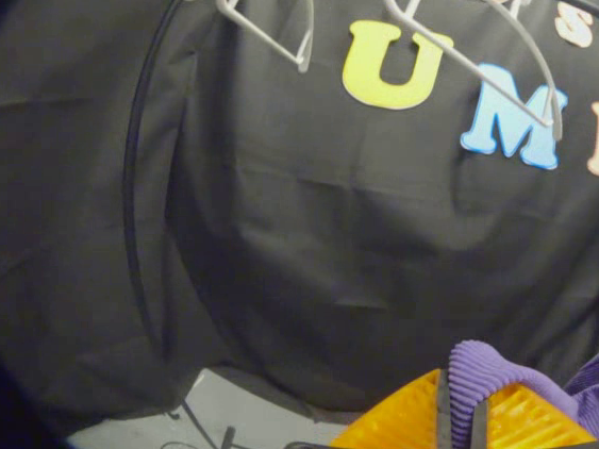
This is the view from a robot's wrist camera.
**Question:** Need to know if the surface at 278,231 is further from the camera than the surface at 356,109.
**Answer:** Yes.

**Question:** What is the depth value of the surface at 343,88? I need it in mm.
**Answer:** 878

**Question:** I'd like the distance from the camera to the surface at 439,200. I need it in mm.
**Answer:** 861

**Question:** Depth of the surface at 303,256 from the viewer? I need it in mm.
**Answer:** 1000

